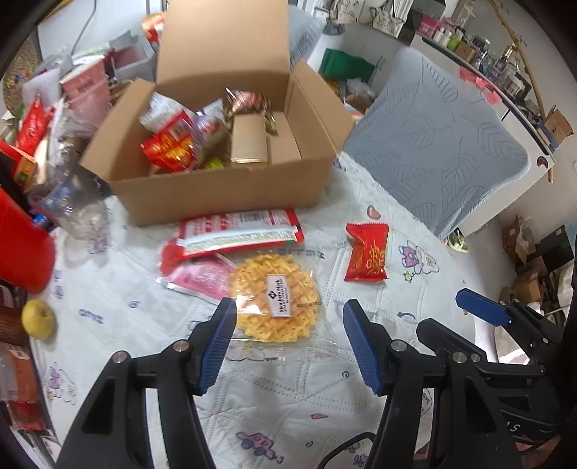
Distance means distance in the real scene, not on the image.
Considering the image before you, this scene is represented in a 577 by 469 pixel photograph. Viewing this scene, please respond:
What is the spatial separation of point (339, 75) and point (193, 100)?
192.2 centimetres

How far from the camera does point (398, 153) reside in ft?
1.614

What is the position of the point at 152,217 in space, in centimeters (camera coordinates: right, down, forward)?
(-15.3, -3.0, 21.6)

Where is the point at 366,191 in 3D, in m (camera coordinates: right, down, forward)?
(0.116, -0.078, 0.305)

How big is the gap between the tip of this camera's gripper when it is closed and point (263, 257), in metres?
0.093

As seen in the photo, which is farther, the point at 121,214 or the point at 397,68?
the point at 397,68

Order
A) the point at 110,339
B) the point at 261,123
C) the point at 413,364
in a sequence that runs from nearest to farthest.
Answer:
the point at 413,364 < the point at 110,339 < the point at 261,123

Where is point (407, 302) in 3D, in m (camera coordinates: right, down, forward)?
(0.147, 0.072, 0.238)

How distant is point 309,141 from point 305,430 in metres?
0.339

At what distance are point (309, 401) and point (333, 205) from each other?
0.232 m

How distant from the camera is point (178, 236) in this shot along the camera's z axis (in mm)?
221

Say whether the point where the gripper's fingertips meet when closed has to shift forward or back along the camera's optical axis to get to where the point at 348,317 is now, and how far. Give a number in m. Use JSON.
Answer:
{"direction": "back", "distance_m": 0.025}

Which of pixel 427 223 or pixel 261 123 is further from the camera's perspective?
pixel 427 223

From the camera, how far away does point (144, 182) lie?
6.49 inches

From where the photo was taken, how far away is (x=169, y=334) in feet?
0.598

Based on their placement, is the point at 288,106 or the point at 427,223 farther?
the point at 427,223

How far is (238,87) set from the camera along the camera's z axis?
30.1 centimetres

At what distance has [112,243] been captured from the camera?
213 millimetres

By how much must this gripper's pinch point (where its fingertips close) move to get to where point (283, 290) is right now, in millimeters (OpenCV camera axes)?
(-3, 7, 67)

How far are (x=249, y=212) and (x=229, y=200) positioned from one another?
3.2 centimetres

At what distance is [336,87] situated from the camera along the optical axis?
5.339 ft

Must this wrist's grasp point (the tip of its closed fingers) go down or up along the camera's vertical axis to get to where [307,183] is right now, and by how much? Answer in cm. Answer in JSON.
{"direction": "up", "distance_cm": 9.9}

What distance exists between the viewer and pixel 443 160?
0.418 meters

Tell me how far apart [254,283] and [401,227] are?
223 mm

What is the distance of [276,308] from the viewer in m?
0.187

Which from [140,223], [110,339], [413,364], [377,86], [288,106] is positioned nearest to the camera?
[413,364]

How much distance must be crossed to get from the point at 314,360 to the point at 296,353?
0.063 ft
